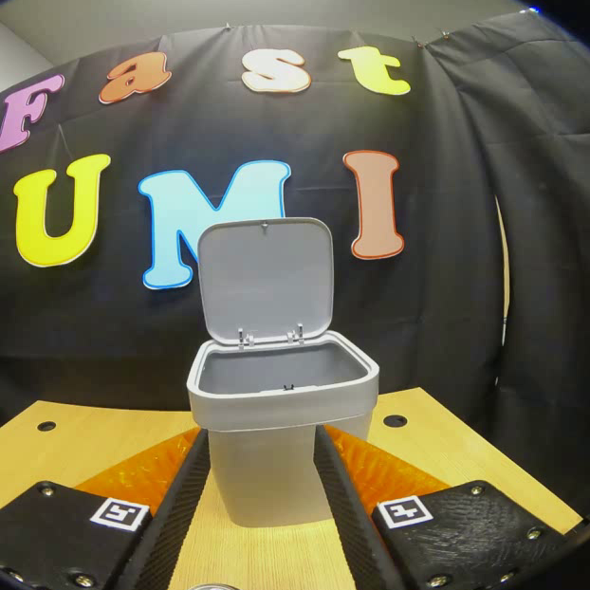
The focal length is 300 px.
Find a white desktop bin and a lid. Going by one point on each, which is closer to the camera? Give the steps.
White desktop bin: at (281, 379), depth ≈ 46.1 cm
Lid: at (264, 256), depth ≈ 41.4 cm
Depths: 41.4 < 46.1
Answer: lid
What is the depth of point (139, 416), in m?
0.657
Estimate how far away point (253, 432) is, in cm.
25.7
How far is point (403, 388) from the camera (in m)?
0.764
